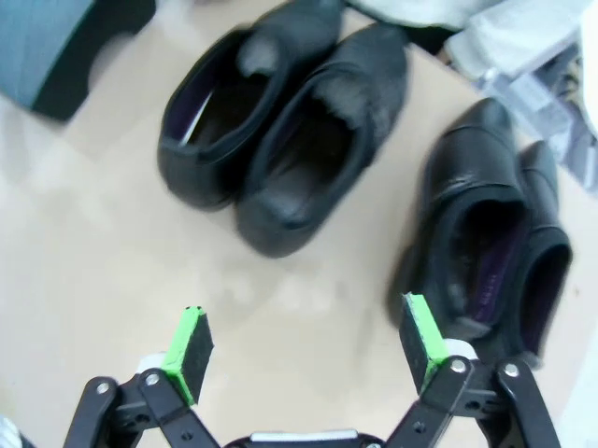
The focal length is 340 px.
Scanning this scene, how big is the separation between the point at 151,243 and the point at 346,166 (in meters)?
0.18

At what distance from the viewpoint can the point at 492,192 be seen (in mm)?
223

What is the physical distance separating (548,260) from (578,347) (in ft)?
0.70

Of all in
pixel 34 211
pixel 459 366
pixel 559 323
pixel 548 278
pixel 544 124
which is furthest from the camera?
pixel 544 124

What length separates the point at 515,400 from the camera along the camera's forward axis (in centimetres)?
7.1

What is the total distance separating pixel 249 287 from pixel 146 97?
211 mm

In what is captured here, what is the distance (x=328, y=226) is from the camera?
0.976 feet

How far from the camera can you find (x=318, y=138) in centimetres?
29.3

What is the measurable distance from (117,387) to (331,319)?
0.22 m

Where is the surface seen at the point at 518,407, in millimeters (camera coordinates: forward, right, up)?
(68, 58, -46)

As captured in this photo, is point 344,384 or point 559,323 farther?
point 559,323

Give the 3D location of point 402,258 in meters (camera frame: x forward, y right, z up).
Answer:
(0.303, 0.094, -0.023)

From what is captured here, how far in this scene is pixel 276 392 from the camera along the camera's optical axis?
0.27m

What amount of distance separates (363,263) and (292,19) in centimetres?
22.3

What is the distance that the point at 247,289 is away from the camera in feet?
0.92

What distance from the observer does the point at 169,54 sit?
0.30 meters

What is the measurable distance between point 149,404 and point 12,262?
30.1cm

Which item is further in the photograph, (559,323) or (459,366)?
(559,323)

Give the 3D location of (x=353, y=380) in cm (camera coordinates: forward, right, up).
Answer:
(28.0, 4.8, -13.1)

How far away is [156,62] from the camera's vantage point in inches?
11.76

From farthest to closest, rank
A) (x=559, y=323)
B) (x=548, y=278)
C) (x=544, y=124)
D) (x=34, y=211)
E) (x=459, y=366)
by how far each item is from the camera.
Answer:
(x=544, y=124), (x=559, y=323), (x=34, y=211), (x=548, y=278), (x=459, y=366)

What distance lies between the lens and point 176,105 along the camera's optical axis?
0.696 ft

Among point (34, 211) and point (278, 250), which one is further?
point (34, 211)
